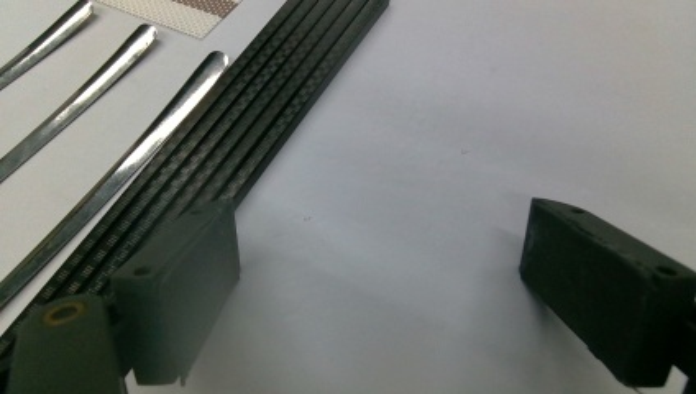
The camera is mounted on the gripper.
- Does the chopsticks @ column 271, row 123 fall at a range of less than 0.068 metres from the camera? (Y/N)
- N
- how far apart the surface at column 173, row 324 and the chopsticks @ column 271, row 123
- They're about 0.075 metres apart.
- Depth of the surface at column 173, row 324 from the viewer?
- It's roughly 0.061 metres from the lens.
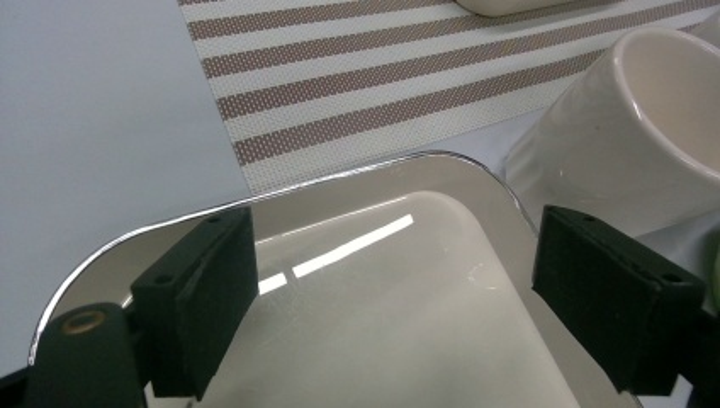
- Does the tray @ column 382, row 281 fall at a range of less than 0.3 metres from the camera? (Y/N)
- Y
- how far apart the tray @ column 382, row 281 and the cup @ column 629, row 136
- They're about 0.092 metres apart.
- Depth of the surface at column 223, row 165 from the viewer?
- It's roughly 0.144 metres from the lens.
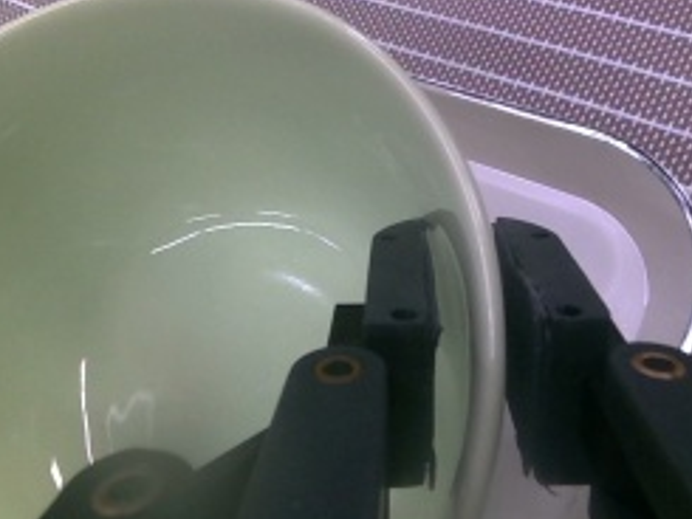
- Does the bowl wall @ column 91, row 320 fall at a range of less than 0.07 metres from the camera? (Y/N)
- N
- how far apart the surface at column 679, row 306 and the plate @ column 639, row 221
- They're about 0.020 metres apart.
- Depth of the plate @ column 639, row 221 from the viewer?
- It's roughly 0.121 metres from the lens.
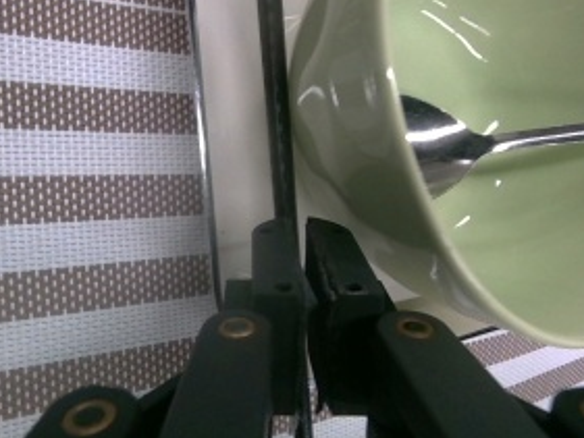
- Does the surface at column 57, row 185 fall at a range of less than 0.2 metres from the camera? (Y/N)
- Y
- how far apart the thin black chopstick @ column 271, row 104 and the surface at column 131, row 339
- They're about 0.076 metres apart.
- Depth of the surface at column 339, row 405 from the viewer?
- It's roughly 0.081 metres from the lens.
